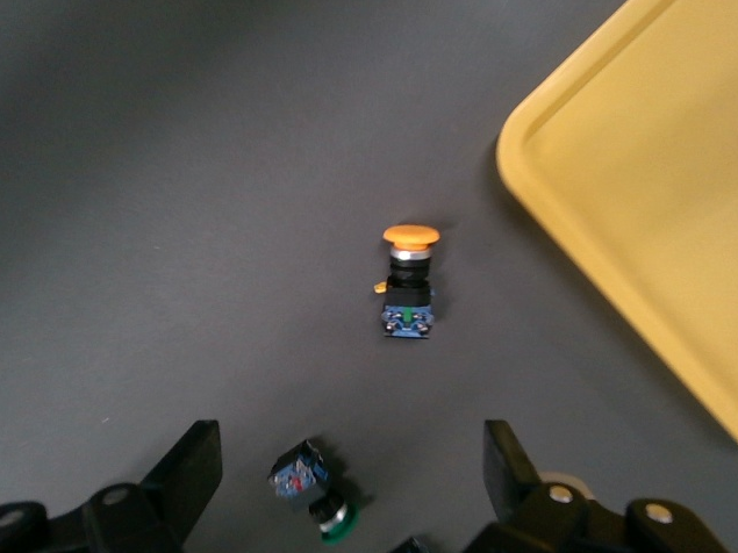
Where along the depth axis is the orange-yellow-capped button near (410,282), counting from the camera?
31.7 centimetres
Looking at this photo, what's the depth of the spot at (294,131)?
32.4 centimetres
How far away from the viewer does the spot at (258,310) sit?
35.8 centimetres
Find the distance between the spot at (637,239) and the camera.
32.3 centimetres
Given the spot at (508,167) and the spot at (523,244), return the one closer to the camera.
the spot at (508,167)
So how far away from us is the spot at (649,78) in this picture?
29.8 centimetres
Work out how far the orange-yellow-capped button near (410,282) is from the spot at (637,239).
16.9 centimetres
